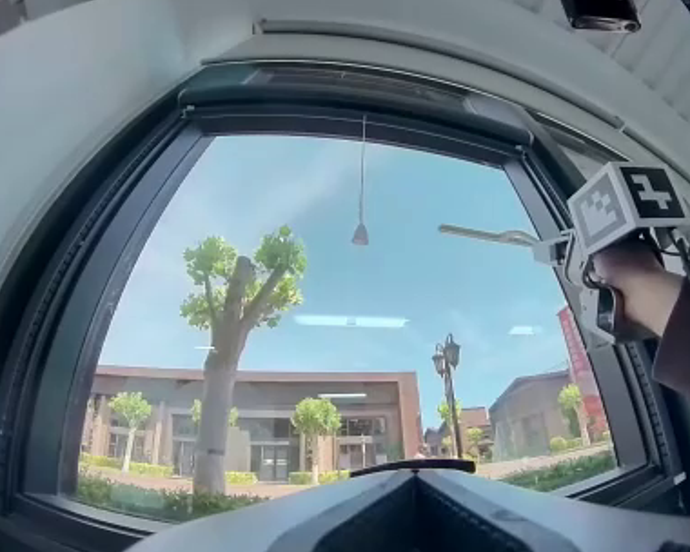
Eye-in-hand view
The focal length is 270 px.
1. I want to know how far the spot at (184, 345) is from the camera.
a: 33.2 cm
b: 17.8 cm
a
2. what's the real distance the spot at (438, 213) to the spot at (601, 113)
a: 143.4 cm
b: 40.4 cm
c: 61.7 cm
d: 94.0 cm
a
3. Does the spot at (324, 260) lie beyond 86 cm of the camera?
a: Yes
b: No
b
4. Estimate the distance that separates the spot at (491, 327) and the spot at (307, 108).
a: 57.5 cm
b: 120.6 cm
a
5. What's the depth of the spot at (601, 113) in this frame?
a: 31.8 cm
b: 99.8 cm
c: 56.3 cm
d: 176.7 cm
b
